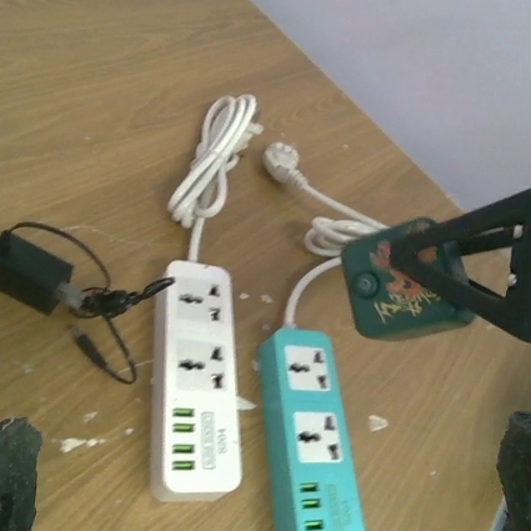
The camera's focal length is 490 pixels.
| fingers-to-white power strip located at (x=195, y=460) vertical offset, gripper frame | 15cm down. |
| tool tip to the black adapter located at (x=20, y=269) along axis | 20cm. |
| fingertip plane to the teal power strip located at (x=317, y=515) | 14cm. |
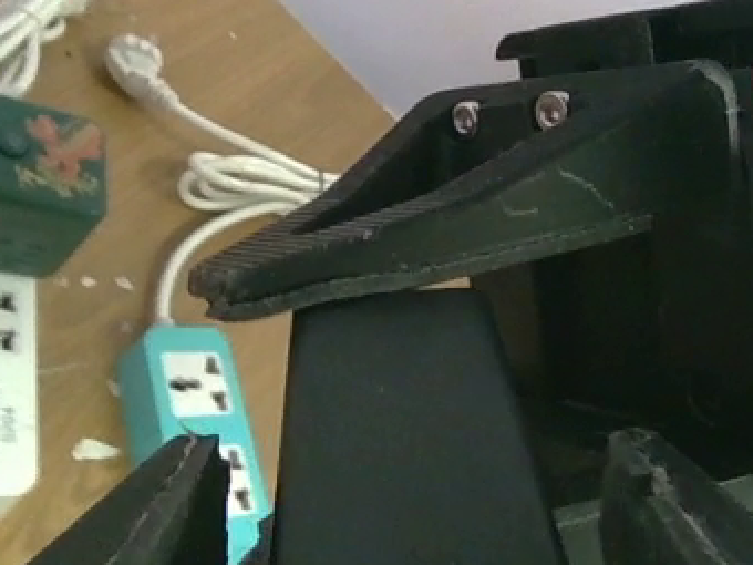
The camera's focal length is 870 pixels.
| tool tip to the green socket cube along axis | 25cm. |
